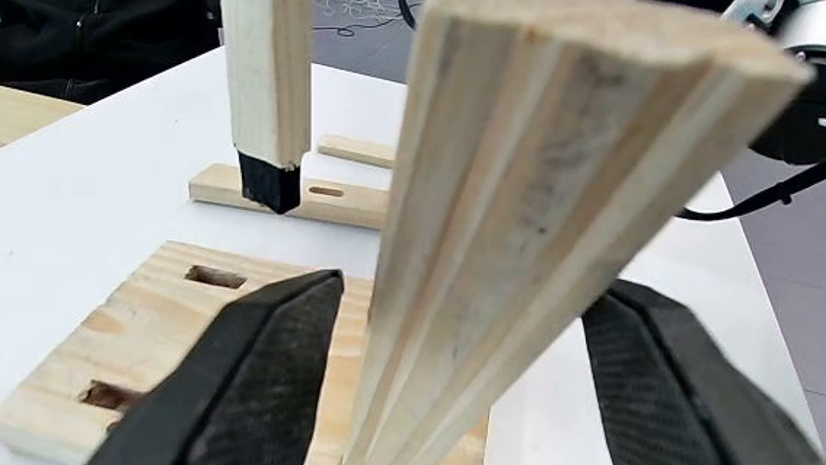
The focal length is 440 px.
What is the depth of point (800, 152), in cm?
23.9
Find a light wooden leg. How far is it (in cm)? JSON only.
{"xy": [571, 115], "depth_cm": 5.8}
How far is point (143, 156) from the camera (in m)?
0.414
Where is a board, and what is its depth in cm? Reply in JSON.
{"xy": [137, 337], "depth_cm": 24.7}
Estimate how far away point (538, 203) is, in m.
0.064
